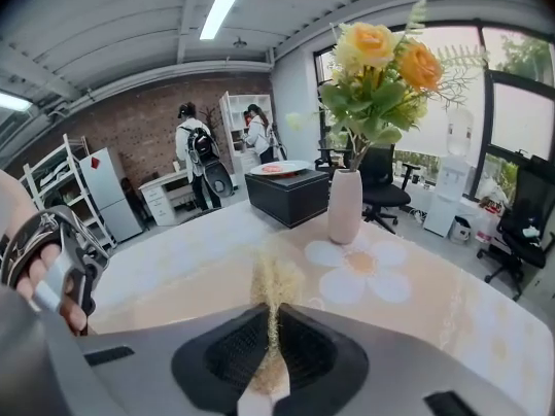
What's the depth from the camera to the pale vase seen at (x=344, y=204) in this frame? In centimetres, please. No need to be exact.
23 cm
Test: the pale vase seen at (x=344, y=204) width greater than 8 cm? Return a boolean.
false
